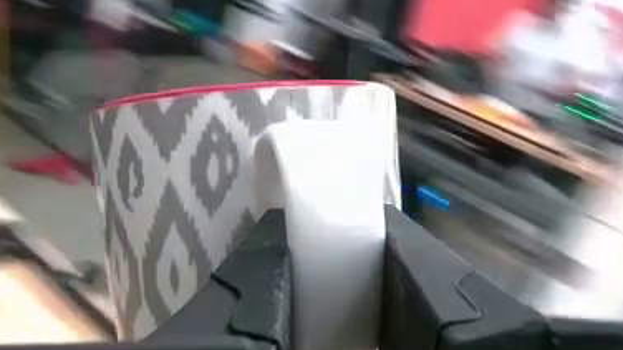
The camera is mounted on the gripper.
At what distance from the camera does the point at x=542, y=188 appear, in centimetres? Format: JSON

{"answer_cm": 375.6}

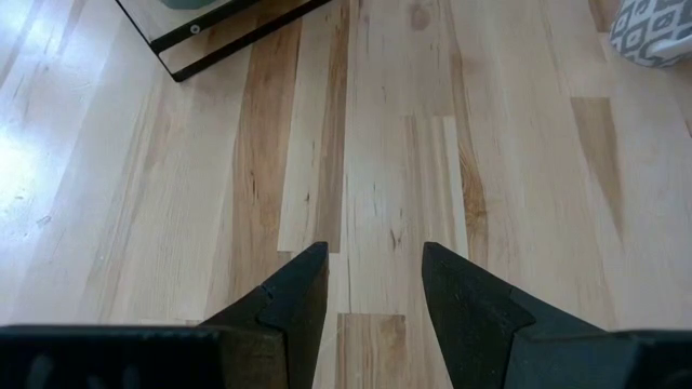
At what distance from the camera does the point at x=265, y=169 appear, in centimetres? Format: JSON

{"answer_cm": 26.8}

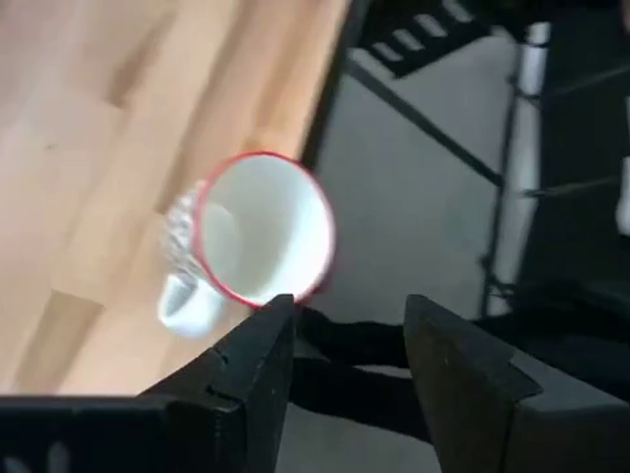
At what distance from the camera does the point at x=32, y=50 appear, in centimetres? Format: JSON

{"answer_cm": 26.6}

